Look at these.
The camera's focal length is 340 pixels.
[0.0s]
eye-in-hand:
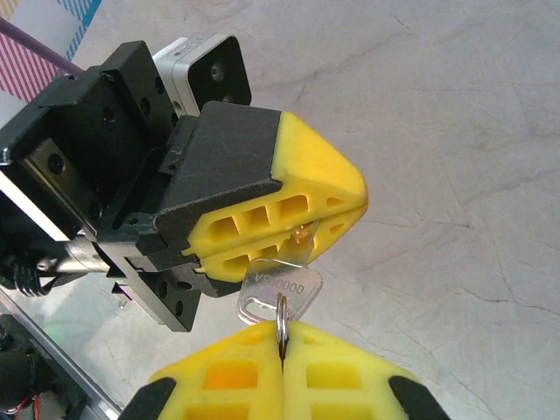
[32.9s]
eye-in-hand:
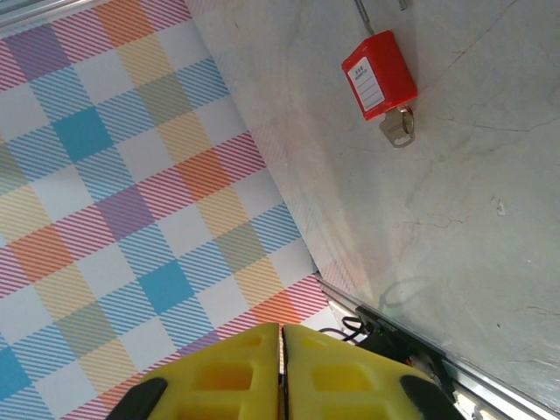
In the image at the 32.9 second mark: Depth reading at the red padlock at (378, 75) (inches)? Around 8.4 inches.
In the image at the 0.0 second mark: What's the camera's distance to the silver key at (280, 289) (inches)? Around 4.3 inches.
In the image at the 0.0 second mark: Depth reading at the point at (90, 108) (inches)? Around 3.9 inches.
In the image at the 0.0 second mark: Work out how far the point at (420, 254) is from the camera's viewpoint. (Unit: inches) Around 10.2 inches.
